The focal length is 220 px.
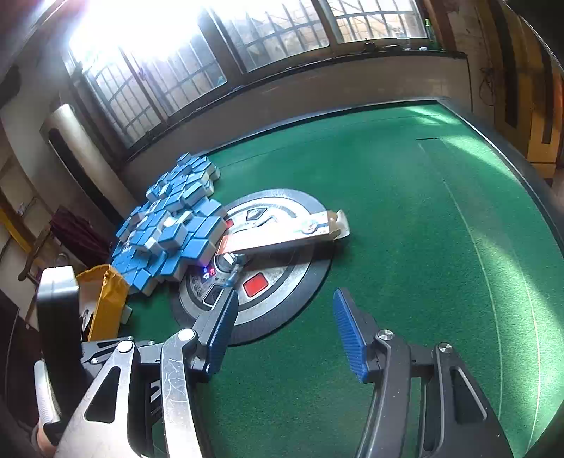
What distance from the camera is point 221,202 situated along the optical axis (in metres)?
0.368

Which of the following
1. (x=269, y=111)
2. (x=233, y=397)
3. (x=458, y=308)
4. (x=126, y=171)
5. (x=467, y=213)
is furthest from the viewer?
(x=126, y=171)

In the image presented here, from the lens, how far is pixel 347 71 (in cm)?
83.7

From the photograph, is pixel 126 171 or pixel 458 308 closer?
pixel 458 308

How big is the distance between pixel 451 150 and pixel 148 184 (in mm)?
1994

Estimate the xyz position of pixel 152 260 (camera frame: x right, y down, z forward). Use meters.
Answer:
(-0.210, 0.034, 0.302)

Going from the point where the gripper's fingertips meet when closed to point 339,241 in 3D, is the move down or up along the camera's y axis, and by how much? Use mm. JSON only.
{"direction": "up", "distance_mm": 34}

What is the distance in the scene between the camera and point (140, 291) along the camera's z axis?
11.54 inches

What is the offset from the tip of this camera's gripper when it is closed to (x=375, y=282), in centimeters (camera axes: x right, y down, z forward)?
(7.9, 0.1, 4.3)

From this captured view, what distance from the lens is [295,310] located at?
18.4 centimetres

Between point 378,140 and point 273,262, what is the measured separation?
0.278 metres

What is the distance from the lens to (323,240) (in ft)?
0.698

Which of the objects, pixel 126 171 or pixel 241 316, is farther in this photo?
pixel 126 171

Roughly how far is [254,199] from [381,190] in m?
0.186

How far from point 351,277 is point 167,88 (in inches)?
71.26

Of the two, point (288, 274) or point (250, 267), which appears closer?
point (288, 274)

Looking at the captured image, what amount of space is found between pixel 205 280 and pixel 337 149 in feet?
0.959

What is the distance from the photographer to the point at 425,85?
2.500 ft

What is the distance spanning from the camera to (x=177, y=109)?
4.317 feet

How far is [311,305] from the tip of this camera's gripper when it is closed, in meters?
0.063

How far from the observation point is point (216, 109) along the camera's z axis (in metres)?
1.109

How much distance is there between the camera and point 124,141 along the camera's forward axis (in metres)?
1.482

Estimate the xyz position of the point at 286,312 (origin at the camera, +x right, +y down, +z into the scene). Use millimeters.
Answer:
(3, 66, 186)

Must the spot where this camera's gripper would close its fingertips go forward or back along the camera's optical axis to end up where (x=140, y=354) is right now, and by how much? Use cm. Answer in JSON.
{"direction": "back", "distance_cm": 6.7}

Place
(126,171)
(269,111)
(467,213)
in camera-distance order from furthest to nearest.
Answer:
(126,171) → (269,111) → (467,213)

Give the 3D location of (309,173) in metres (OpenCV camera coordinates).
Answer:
(0.041, -0.101, 0.323)

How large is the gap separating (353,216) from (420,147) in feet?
0.610
